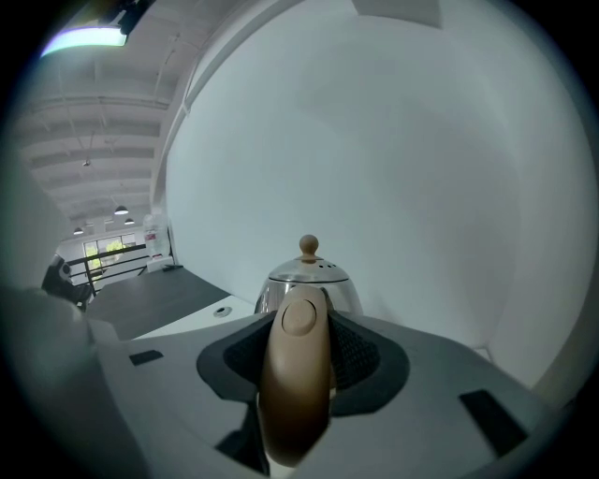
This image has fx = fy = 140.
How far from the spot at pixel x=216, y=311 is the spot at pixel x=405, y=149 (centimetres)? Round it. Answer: 66 cm
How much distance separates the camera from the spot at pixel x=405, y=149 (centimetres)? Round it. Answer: 17 cm
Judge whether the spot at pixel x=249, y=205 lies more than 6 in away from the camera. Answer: yep
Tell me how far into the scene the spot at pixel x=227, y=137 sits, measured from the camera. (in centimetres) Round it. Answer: 42 cm
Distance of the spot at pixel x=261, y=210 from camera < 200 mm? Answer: nope
